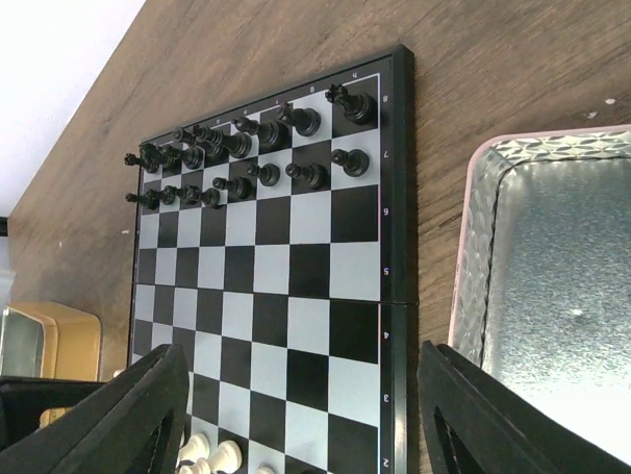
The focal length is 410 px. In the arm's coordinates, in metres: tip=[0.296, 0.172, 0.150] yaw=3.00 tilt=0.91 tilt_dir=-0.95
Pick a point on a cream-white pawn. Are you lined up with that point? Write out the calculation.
Cream-white pawn: pixel (227, 458)
Where the gripper would land, going straight down: (467, 335)
Offset right in the picture ≈ -0.160 m
Offset up in the picture ≈ -0.088 m
Picture right, in the arm's axes = (cos(yaw), sin(yaw)) = (cos(3.00), sin(3.00)) = (-0.990, 0.141)
Picture up, in the arm's axes = (-sin(yaw), cos(yaw)) = (-0.141, -0.990)
Move = offset right · picture right + offset up · picture up = -0.160 · (-0.990, 0.141) + (-0.088) · (-0.141, -0.990) = (0.171, 0.065) m
Target = tip + move = (0.296, 0.172) + (0.171, 0.065) = (0.467, 0.237) m
Length of the move = √(0.171² + 0.065²) = 0.183 m
Lined up (within 0.02 m)? 0.183 ≥ 0.02, so no
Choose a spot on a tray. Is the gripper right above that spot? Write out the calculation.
Tray: pixel (541, 313)
Where the gripper would land, going straight down: (467, 335)
Offset right in the picture ≈ 0.024 m
Offset up in the picture ≈ 0.009 m
Picture right, in the arm's axes = (cos(yaw), sin(yaw)) = (cos(3.00), sin(3.00)) = (-0.990, 0.141)
Picture up, in the arm's axes = (-sin(yaw), cos(yaw)) = (-0.141, -0.990)
Move = offset right · picture right + offset up · picture up = 0.024 · (-0.990, 0.141) + 0.009 · (-0.141, -0.990) = (-0.025, -0.006) m
Target = tip + move = (0.296, 0.172) + (-0.025, -0.006) = (0.271, 0.166) m
Length of the move = √((-0.025)² + (-0.006)²) = 0.026 m
Lined up (within 0.02 m)? 0.026 ≥ 0.02, so no
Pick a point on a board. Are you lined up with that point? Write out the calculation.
Board: pixel (282, 287)
Where the gripper would land, going straight down: (467, 335)
Offset right in the picture ≈ -0.117 m
Offset up in the picture ≈ 0.023 m
Picture right, in the arm's axes = (cos(yaw), sin(yaw)) = (cos(3.00), sin(3.00)) = (-0.990, 0.141)
Picture up, in the arm's axes = (-sin(yaw), cos(yaw)) = (-0.141, -0.990)
Move = offset right · picture right + offset up · picture up = -0.117 · (-0.990, 0.141) + 0.023 · (-0.141, -0.990) = (0.113, -0.039) m
Target = tip + move = (0.296, 0.172) + (0.113, -0.039) = (0.409, 0.133) m
Length of the move = √(0.113² + (-0.039)²) = 0.120 m
Lined up (within 0.02 m)? 0.120 ≥ 0.02, so no
